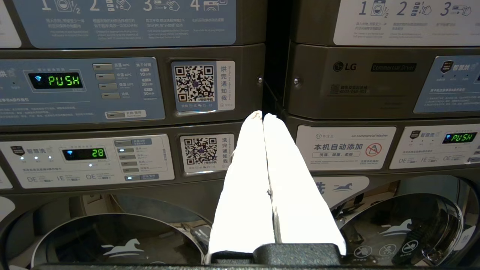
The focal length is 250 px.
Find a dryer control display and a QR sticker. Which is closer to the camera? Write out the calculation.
Dryer control display: pixel (84, 162), depth ≈ 45.5 cm
QR sticker: pixel (194, 76), depth ≈ 39.8 cm
Comparison: 39.8 < 45.5
Closer: QR sticker
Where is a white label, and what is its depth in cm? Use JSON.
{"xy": [337, 148], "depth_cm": 49.3}
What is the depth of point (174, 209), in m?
0.553
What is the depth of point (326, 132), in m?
0.472
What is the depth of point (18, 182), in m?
0.479
